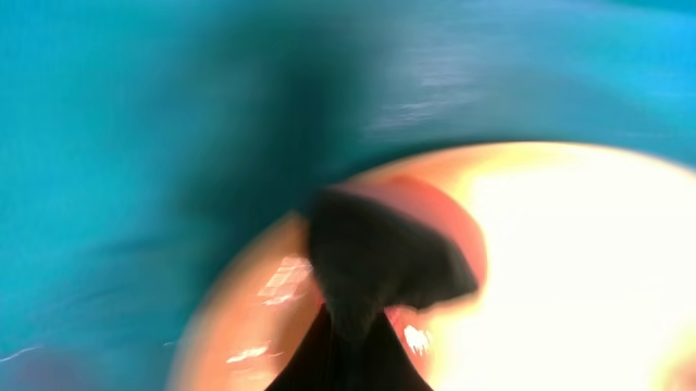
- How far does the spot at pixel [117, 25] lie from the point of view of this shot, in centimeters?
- 9.3 cm.
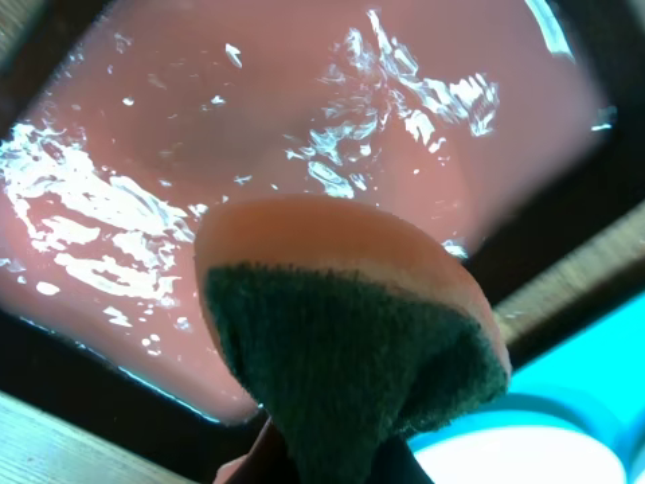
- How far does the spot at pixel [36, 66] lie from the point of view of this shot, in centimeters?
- 15.6 cm.
